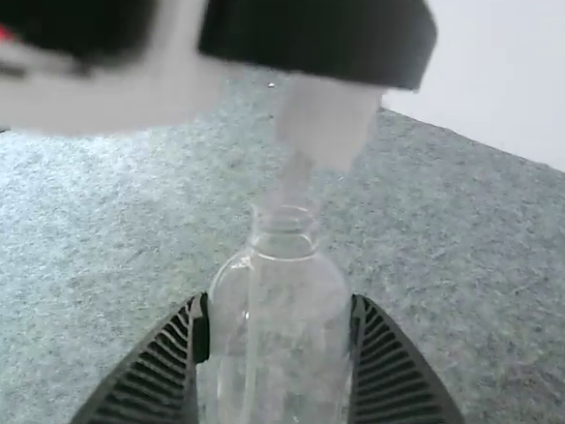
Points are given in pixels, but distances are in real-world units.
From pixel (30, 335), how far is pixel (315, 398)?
Approximately 239 millimeters.
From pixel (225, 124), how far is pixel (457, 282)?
Approximately 326 millimeters.
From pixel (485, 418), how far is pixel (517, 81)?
Approximately 320 millimeters.
